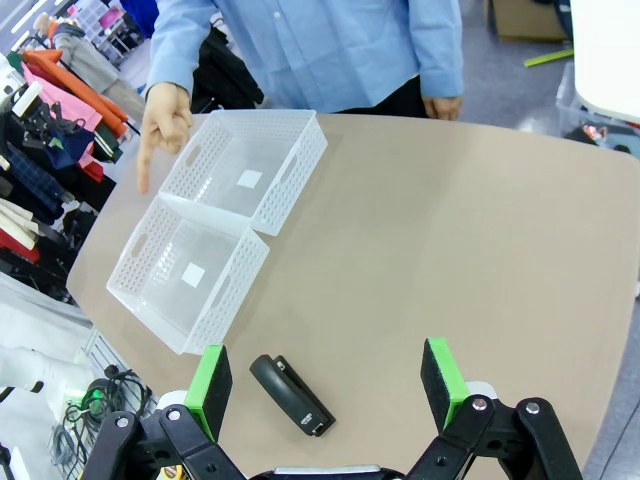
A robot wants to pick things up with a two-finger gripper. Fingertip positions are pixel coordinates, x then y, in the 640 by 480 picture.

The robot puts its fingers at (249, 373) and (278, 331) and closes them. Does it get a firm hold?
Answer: No

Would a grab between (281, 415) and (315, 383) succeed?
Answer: Yes

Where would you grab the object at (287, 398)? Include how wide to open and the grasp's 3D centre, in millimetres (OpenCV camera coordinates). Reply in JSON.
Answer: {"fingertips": [[278, 415], [305, 371]], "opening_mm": 67, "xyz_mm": [-35, 182, 424]}

